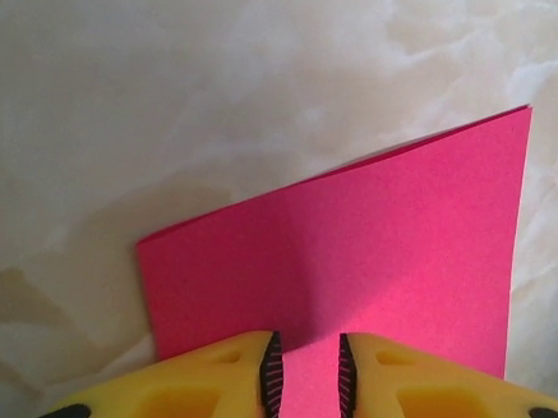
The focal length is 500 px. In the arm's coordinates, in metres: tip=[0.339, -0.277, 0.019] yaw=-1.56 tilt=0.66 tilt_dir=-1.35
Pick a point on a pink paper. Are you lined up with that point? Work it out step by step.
Pink paper: at (391, 244)
Spot straight below the gripper: (297, 345)
Gap right in the picture ≈ 0.023 m
Gap up in the picture ≈ 0.016 m
Picture right, in the arm's axes = (cos(yaw), sin(yaw)) = (cos(-1.56), sin(-1.56)) = (0.011, -1.000)
Picture up, in the arm's axes = (-sin(yaw), cos(yaw)) = (1.000, 0.011)
Move = gap right × picture right + gap up × picture up = 0.023 × (0.011, -1.000) + 0.016 × (1.000, 0.011) = (0.016, -0.023) m
Target = tip + move = (0.339, -0.277) + (0.016, -0.023) = (0.355, -0.300) m
Length of the move = √(0.016² + (-0.023)²) = 0.028 m
Lined up (within 0.02 m)? 0.028 ≥ 0.02, so no
